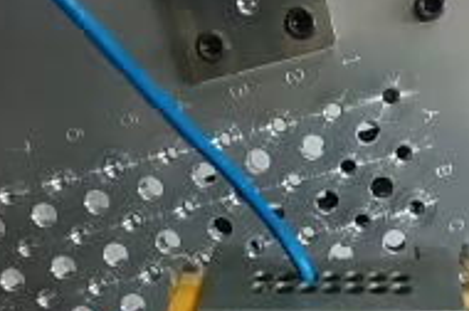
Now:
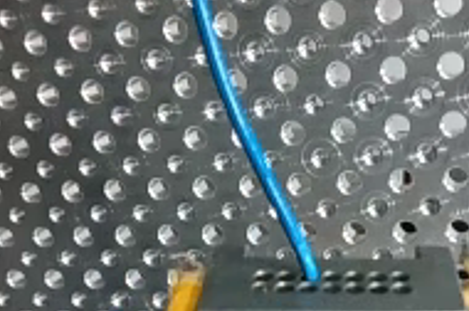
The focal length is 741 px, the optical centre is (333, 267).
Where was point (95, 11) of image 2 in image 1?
out of view
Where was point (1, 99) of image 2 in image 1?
out of view
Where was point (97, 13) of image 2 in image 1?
out of view
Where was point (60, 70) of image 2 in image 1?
out of view
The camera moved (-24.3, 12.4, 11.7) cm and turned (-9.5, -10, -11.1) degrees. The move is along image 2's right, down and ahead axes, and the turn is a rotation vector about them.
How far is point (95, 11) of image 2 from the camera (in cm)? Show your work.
Match in image 1: out of view, so can't triangulate
Depth: about 29.8 cm
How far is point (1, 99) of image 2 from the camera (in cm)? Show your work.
Match in image 1: out of view, so can't triangulate
Depth: about 32.3 cm
